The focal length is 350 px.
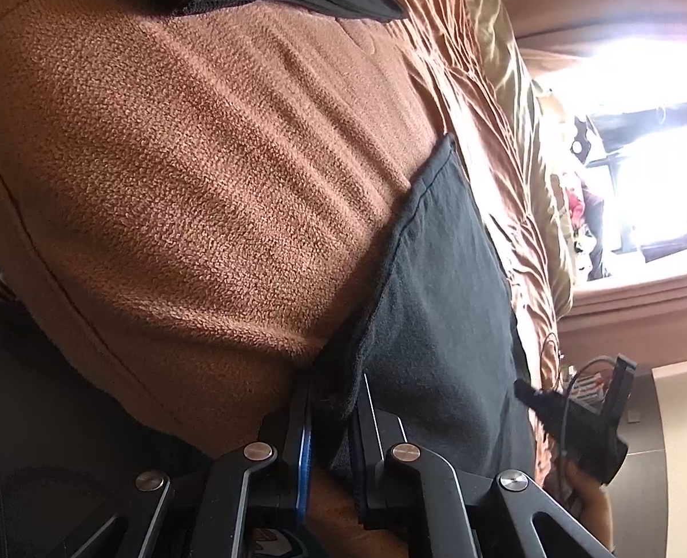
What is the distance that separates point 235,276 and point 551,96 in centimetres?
181.8

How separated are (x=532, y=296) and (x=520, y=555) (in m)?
0.89

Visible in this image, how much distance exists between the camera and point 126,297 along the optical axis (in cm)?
7.7

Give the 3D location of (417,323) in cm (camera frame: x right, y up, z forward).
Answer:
(3.5, -2.1, 16.3)

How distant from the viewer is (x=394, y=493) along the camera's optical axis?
67 millimetres

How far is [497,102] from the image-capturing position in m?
0.86

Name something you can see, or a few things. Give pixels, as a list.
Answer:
- bright window [668, 152]

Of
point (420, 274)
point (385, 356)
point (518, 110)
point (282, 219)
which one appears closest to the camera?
point (282, 219)

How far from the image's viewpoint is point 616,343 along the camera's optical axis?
1608 millimetres

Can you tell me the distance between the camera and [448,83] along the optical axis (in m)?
0.55

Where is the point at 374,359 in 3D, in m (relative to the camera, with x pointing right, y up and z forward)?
(0.012, -0.031, 0.134)

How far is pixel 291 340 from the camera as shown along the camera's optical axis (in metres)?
0.11

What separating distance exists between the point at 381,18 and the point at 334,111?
0.616ft

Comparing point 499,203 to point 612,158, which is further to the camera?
point 612,158

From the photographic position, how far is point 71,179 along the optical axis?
6.4cm

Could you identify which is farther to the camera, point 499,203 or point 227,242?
point 499,203

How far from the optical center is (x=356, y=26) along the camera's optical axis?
232mm

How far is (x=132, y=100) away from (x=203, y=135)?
26 millimetres
